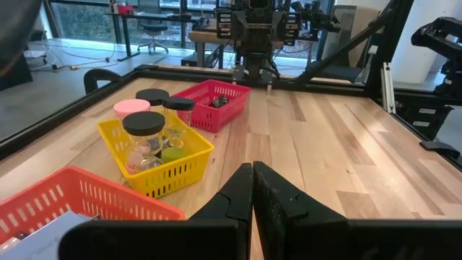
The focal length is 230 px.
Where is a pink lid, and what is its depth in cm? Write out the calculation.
Pixel: (131, 108)
Endpoints: (115, 111), (147, 101)
Span in pixels = √((147 - 115)² + (111 - 101)²) = 34 px
Actual span ≈ 4.2 cm
Depth = focal length · actual span / span in pixels = 230 · 4.2 / 34 = 28.4 cm
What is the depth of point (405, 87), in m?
0.731
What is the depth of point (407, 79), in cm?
351.9
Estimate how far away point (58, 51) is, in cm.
421.0
